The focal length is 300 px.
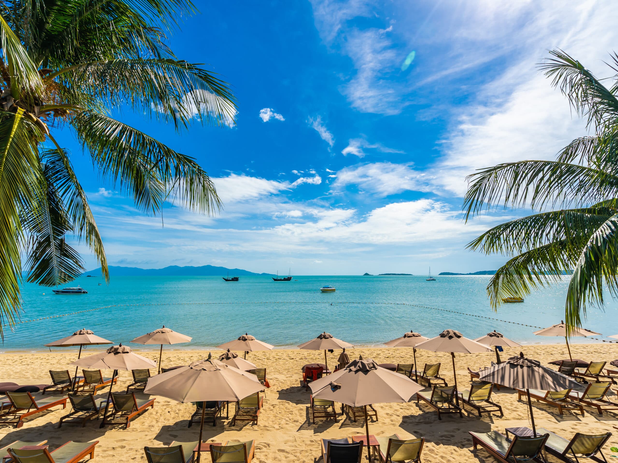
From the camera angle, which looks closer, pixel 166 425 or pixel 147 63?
pixel 147 63

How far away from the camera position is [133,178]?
5705 millimetres

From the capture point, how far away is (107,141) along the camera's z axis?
5.13 m

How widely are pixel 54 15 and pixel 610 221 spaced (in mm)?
8961

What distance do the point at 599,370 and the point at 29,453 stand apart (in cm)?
1627

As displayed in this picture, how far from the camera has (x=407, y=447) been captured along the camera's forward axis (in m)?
5.36

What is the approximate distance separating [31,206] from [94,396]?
7418 mm

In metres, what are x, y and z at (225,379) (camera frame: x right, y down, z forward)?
(-1.39, 2.45, 4.90)

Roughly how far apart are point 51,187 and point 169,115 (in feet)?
10.0

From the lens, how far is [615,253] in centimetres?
413

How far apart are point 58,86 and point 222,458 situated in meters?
7.24

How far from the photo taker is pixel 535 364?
5656mm

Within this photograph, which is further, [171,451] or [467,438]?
[467,438]

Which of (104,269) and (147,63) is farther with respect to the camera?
(104,269)

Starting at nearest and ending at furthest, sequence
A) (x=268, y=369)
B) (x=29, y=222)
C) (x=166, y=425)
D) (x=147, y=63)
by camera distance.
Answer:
(x=147, y=63) < (x=29, y=222) < (x=166, y=425) < (x=268, y=369)

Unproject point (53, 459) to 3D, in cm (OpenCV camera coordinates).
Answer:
(-430, 384, 489)

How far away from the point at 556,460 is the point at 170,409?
351 inches

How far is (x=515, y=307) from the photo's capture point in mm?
51630

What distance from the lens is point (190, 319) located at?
36185mm

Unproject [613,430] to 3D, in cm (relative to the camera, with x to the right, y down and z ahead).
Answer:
(684, 447, 687)

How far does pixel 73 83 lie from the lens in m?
5.17

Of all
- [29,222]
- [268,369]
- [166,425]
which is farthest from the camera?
[268,369]

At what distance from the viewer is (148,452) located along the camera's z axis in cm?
503
